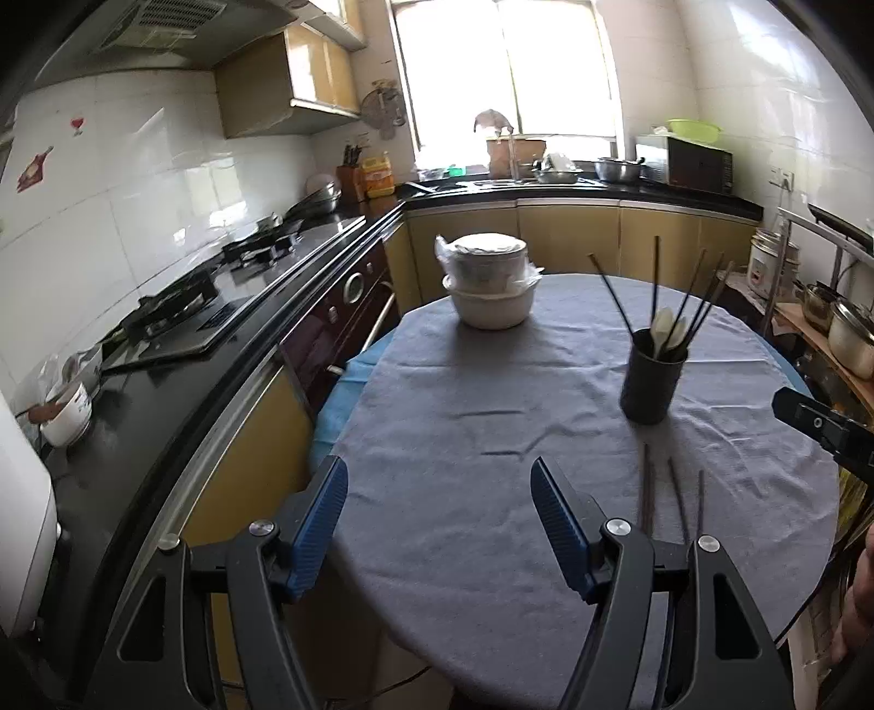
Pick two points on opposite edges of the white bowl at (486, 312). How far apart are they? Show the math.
Actual span ≈ 14.6 cm
Opposite edges: (452, 302), (532, 305)
Span in pixels = √((532 - 452)² + (305 - 302)²) = 80 px
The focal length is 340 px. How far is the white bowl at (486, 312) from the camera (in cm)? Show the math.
Distance from the camera = focal length × actual span / span in pixels = 340 × 14.6 / 80 = 62.0 cm
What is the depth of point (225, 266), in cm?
77.5
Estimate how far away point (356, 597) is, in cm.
27.3
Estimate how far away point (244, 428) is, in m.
0.353
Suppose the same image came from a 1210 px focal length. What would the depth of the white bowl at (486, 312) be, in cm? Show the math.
Distance from the camera = focal length × actual span / span in pixels = 1210 × 14.6 / 80 = 220.8 cm
